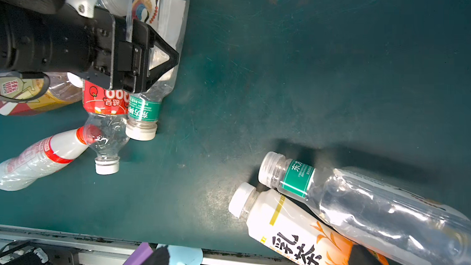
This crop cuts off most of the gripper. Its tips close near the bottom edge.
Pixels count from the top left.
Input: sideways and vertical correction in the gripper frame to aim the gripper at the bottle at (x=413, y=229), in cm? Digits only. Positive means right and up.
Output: +14.3, -6.7
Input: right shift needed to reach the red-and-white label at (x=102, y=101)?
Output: No
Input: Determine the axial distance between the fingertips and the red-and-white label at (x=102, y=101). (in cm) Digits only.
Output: 22.8
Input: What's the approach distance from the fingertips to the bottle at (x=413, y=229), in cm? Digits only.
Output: 7.1
